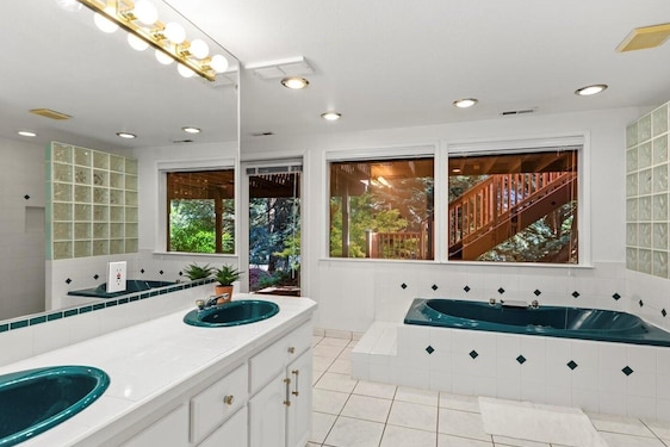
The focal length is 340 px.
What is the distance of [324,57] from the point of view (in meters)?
2.11

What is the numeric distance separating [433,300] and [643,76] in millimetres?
2382

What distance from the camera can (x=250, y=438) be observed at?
1356 millimetres

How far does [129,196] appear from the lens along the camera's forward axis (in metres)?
1.62

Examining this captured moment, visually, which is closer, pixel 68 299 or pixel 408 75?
pixel 68 299

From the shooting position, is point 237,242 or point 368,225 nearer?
point 237,242

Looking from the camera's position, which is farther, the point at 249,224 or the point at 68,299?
the point at 249,224

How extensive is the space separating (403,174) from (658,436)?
284cm

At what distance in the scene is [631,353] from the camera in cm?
229

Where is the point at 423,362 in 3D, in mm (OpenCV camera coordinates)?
(723, 1133, 2732)

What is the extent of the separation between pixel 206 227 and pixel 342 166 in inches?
85.1

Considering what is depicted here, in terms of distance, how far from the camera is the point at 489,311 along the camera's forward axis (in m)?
3.25

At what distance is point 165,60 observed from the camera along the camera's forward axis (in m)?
1.80

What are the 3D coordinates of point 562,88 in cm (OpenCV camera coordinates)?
(171, -101, 253)

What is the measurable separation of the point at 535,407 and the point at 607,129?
2.48m

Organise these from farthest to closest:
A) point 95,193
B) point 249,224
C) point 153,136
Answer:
point 249,224 > point 153,136 > point 95,193

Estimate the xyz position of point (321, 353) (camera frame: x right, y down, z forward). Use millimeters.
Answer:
(-134, 1309, 3418)

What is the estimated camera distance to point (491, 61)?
211cm

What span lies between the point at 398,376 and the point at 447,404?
0.44 m

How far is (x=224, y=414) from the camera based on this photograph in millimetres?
1212

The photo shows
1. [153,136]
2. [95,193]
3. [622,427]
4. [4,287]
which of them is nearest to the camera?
[4,287]

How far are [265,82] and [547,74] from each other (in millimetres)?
1946

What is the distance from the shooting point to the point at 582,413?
7.58 ft
